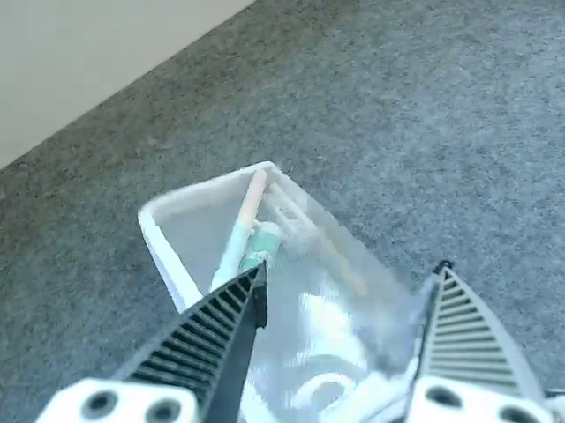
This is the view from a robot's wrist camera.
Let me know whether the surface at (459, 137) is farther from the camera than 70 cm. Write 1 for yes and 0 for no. 0
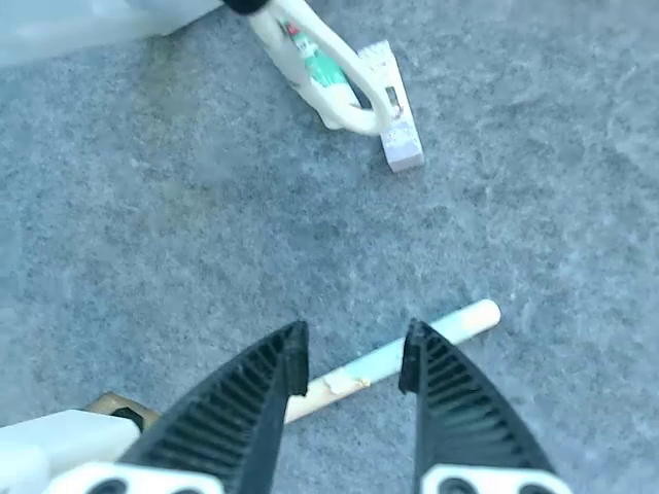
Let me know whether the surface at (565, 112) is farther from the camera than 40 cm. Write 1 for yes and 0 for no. 0
